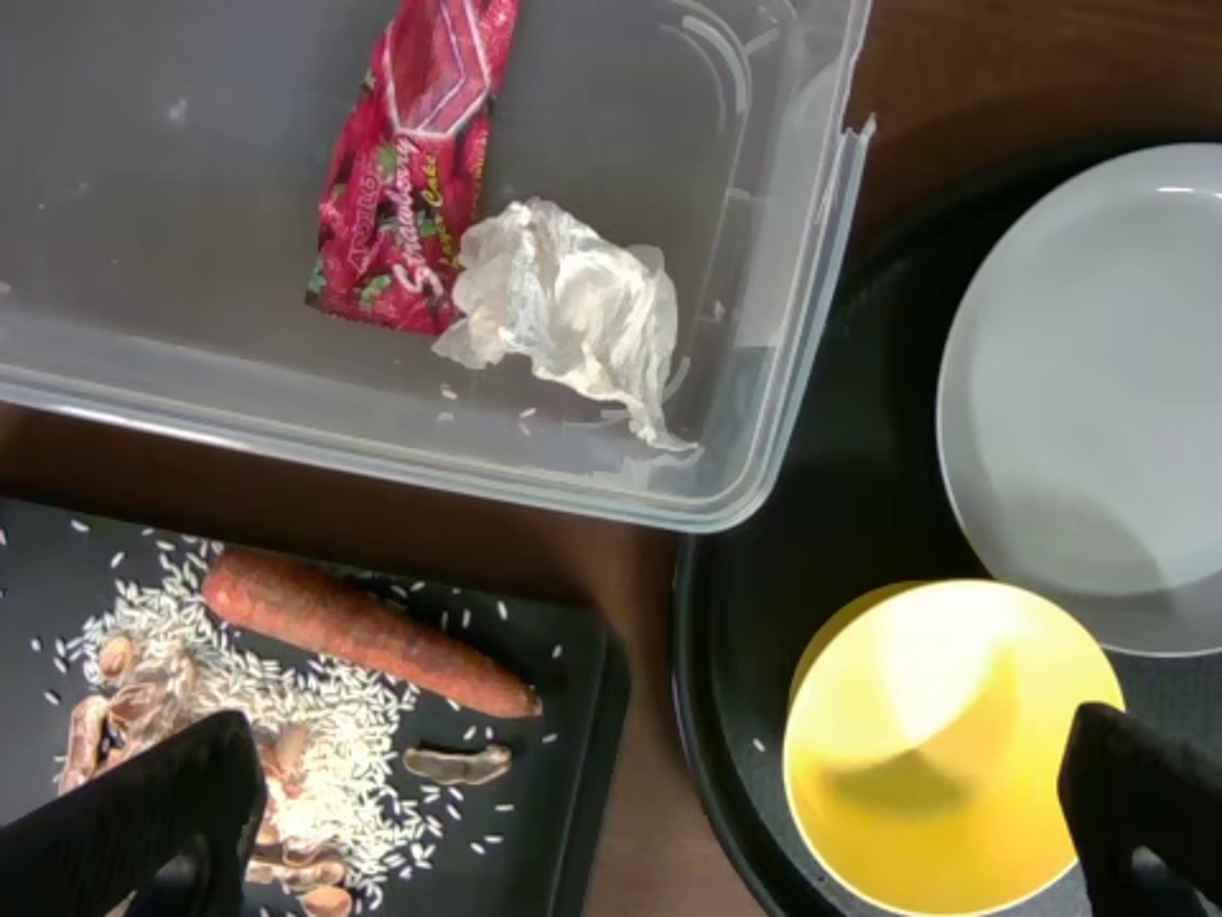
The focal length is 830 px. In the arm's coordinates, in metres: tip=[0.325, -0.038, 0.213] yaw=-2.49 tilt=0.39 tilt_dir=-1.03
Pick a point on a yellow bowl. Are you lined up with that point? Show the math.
Yellow bowl: at (953, 671)
Spot straight below the gripper: (639, 512)
Gap right in the picture ≈ 0.123 m
Gap up in the picture ≈ -0.063 m
Picture right, in the arm's axes = (cos(yaw), sin(yaw)) = (cos(-2.49), sin(-2.49)) = (-0.795, -0.606)
Picture up, in the arm's axes = (-sin(yaw), cos(yaw)) = (0.606, -0.795)
Move = gap right × picture right + gap up × picture up = 0.123 × (-0.795, -0.606) + (-0.063) × (0.606, -0.795) = (-0.136, -0.024) m
Target = tip + move = (0.325, -0.038) + (-0.136, -0.024) = (0.189, -0.062) m
Length of the move = √((-0.136)² + (-0.024)²) = 0.138 m
Lined up (within 0.02 m)? 0.138 ≥ 0.02, so no
